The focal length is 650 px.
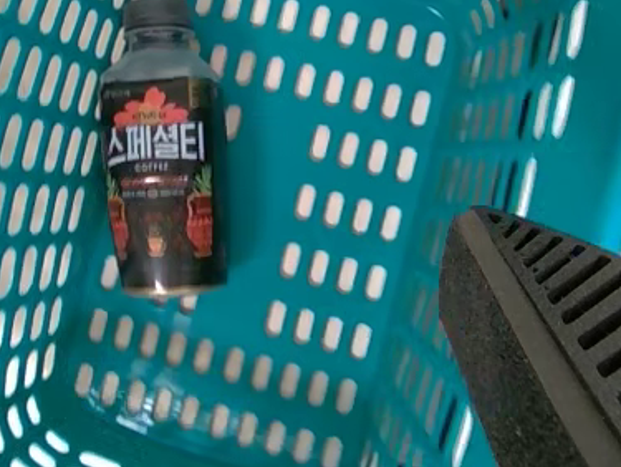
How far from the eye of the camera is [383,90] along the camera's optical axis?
0.396m

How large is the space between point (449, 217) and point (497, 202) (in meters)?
0.059

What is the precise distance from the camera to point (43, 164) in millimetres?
331

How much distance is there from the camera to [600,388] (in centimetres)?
7.8

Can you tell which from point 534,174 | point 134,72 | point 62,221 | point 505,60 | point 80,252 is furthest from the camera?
point 80,252

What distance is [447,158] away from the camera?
36.6cm

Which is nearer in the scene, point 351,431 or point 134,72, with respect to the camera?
point 134,72

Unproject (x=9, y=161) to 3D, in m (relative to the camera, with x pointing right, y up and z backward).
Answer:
(-0.147, 0.035, -0.301)

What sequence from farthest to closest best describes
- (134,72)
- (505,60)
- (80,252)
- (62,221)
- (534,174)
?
(80,252), (62,221), (134,72), (505,60), (534,174)

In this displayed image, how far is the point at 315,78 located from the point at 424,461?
0.223m

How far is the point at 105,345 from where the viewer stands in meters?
0.417

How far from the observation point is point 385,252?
406 millimetres

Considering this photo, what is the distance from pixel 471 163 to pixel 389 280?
0.106 m

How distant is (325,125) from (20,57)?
18.5 cm

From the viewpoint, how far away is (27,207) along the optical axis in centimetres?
32.7

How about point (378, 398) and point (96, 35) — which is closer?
point (96, 35)

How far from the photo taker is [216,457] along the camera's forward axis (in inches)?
16.52

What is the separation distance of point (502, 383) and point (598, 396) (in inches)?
0.70

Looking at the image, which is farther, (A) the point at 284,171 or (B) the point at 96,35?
(A) the point at 284,171

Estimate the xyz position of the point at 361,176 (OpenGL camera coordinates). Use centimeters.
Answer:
(3.1, 3.6, -40.2)

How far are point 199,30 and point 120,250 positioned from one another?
0.149 m

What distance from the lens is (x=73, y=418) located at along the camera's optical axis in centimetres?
41.0

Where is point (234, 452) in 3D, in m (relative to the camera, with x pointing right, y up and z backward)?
(-0.049, -0.138, -0.420)
